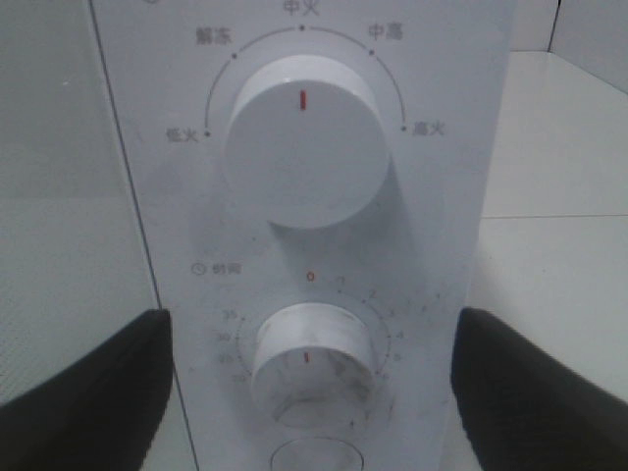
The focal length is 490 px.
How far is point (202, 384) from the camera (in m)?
0.17
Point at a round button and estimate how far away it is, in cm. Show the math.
Location: (306, 154)
Edges: (292, 227), (325, 58)
Apparent size = √((325 - 292)² + (227 - 58)²) = 172 px
Real size ≈ 3.9 cm
Distance from the camera = focal length · real size / apparent size = 490 · 3.9 / 172 = 11.1 cm
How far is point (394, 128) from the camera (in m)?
0.12
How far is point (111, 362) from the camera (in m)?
0.09
